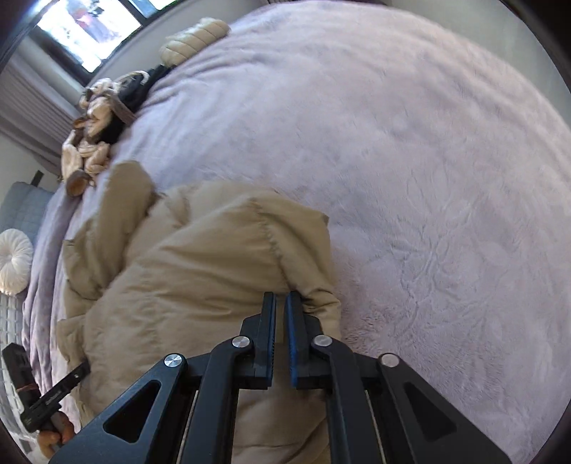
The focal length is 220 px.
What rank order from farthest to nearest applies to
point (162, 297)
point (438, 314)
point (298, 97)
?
point (298, 97), point (162, 297), point (438, 314)

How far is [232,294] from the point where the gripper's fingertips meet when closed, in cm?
3.1

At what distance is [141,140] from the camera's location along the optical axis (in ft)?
1.235

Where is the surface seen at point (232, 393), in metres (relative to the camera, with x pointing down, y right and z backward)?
(0.045, -0.014, -0.053)

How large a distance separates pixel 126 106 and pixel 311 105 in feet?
2.068

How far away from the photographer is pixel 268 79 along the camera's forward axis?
0.863 ft

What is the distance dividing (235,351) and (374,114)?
0.692 feet

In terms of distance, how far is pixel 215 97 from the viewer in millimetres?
304

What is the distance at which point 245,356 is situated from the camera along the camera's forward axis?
0.070 meters

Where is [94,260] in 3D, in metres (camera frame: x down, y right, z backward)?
(0.021, -0.223, -0.193)

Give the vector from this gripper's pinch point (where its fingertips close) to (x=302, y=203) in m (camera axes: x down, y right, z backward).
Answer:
(-0.066, 0.015, -0.037)

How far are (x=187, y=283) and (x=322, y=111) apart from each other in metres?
0.199

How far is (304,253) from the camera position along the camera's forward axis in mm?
115

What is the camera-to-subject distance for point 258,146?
8.16 inches

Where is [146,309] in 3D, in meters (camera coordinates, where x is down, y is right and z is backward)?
(0.045, -0.091, -0.124)

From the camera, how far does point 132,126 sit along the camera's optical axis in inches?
18.37

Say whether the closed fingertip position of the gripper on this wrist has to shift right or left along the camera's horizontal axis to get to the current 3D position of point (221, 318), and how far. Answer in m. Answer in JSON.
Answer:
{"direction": "left", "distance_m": 0.035}

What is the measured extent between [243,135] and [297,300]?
19.7 centimetres

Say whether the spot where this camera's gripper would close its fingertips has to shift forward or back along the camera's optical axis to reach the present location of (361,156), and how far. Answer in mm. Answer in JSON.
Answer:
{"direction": "forward", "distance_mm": 27}

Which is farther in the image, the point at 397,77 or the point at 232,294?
the point at 397,77

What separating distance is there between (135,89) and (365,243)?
0.829 meters

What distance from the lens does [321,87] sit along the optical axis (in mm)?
208

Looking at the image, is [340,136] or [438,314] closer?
[438,314]

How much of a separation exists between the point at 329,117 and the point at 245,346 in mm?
204

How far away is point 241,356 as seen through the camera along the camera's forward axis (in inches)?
2.69

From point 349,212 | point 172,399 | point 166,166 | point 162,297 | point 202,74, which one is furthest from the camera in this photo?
point 202,74
